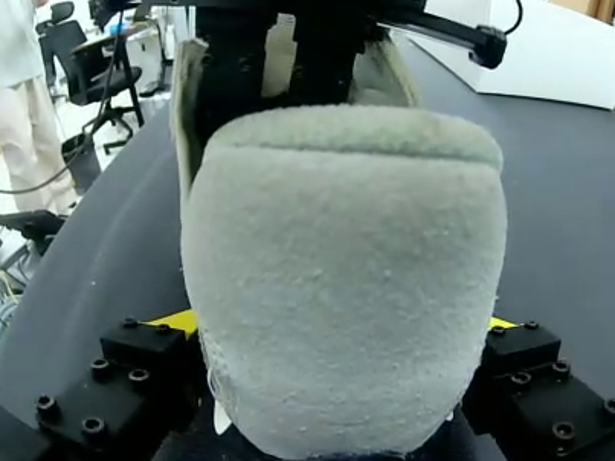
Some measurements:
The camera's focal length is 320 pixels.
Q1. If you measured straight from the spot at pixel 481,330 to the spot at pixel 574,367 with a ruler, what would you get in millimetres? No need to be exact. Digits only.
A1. 109

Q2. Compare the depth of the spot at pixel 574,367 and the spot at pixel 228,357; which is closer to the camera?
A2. spot at pixel 228,357

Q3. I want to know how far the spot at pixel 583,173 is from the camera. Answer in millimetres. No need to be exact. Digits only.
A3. 214

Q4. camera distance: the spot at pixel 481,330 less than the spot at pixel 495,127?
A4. yep

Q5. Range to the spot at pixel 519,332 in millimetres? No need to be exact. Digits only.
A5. 77

